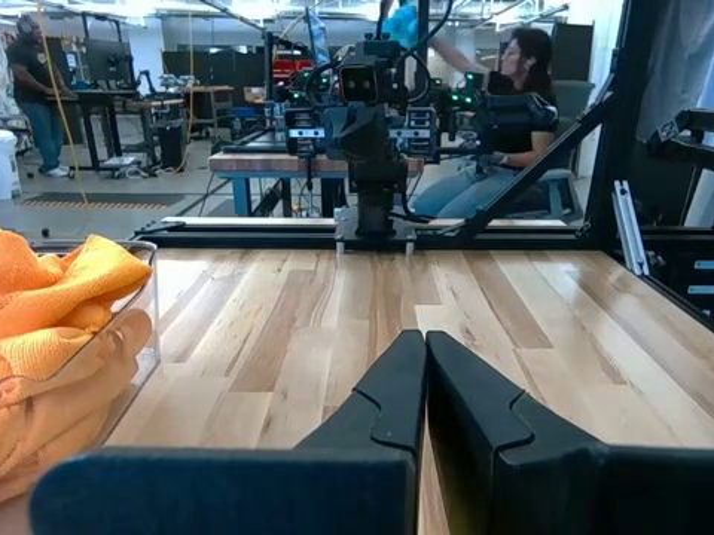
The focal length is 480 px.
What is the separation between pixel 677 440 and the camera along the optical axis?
0.341 metres

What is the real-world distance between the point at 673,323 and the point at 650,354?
9.0 centimetres

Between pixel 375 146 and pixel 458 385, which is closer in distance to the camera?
pixel 458 385

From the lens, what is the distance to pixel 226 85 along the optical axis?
4.457 m

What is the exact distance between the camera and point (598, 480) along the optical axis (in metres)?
0.037

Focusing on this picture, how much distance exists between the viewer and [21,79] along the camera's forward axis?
4201 mm

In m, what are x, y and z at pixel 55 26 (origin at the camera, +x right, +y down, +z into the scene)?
(-2.515, -2.025, 4.166)

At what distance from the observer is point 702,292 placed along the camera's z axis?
76.9 centimetres

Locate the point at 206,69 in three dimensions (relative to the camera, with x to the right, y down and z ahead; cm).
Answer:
(-135.2, -179.0, 442.1)

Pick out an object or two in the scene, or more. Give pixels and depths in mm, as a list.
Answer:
- table [500,327]: 510 mm

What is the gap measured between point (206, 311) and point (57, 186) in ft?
17.471

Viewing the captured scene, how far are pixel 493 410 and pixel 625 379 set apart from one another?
420 millimetres

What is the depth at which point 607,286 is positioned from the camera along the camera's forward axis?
2.002 feet

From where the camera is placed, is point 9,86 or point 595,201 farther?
point 9,86

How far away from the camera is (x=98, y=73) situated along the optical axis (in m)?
4.399

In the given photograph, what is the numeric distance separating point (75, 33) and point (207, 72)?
1.110 meters

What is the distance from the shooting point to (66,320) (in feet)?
1.147

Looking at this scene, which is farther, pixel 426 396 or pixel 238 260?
pixel 238 260
